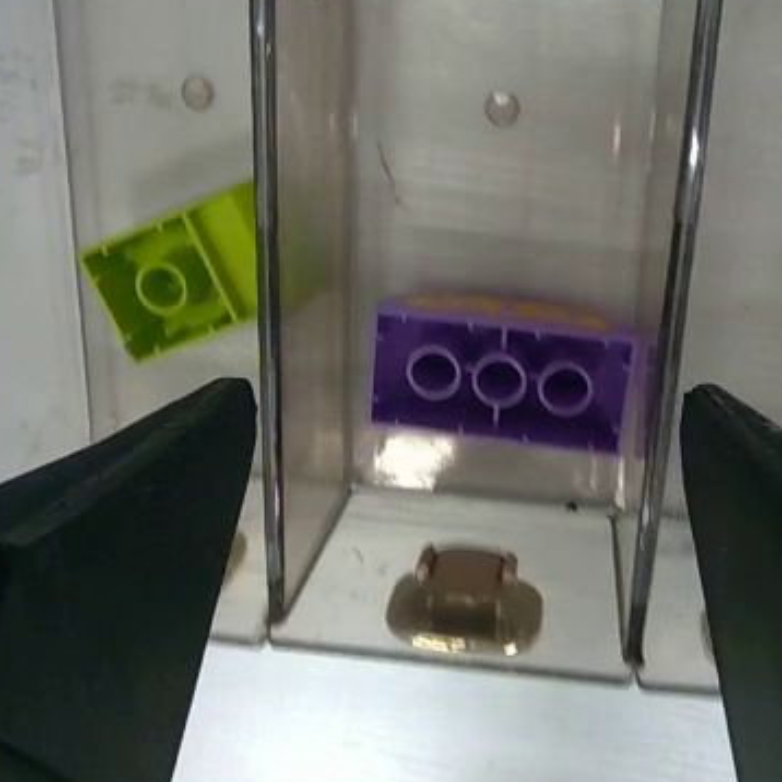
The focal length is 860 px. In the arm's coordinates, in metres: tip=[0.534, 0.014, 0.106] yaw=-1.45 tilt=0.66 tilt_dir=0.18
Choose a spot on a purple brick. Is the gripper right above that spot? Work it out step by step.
Purple brick: at (492, 370)
Spot straight below the gripper: (480, 322)
Gap right in the picture: about 0.002 m
Gap up in the picture: about -0.013 m
Picture right, in the arm's axes = (cos(yaw), sin(yaw)) = (cos(-1.45), sin(-1.45)) = (0.121, -0.993)
Picture up, in the arm's axes = (-sin(yaw), cos(yaw)) = (0.993, 0.121)
Move = gap right * picture right + gap up * picture up = 0.002 * (0.121, -0.993) + (-0.013) * (0.993, 0.121) = (-0.013, -0.004) m
New position = tip + move = (0.534, 0.014) + (-0.013, -0.004) = (0.521, 0.010) m
Length of the move = sqrt((-0.013)^2 + (-0.004)^2) = 0.014 m
Lined up (within 0.02 m)? 0.014 < 0.02, so yes
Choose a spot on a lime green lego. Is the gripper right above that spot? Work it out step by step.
Lime green lego: at (178, 278)
Spot straight below the gripper: (480, 322)
Gap right in the picture: about -0.073 m
Gap up in the picture: about 0.009 m
Picture right, in the arm's axes = (cos(yaw), sin(yaw)) = (cos(-1.45), sin(-1.45)) = (0.121, -0.993)
Picture up, in the arm's axes = (-sin(yaw), cos(yaw)) = (0.993, 0.121)
Move = gap right * picture right + gap up * picture up = -0.073 * (0.121, -0.993) + 0.009 * (0.993, 0.121) = (0.000, 0.074) m
New position = tip + move = (0.534, 0.014) + (0.000, 0.074) = (0.534, 0.088) m
Length of the move = sqrt(0.000^2 + 0.074^2) = 0.074 m
Lined up (within 0.02 m)? 0.074 >= 0.02, so no
